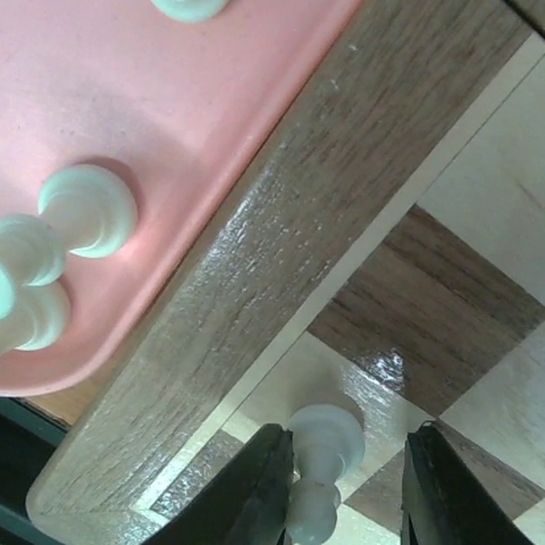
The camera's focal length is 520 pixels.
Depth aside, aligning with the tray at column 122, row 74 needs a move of 4.4 cm left and 6.3 cm up.
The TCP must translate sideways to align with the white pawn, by 0.5 cm left.
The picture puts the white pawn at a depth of 9.1 cm.
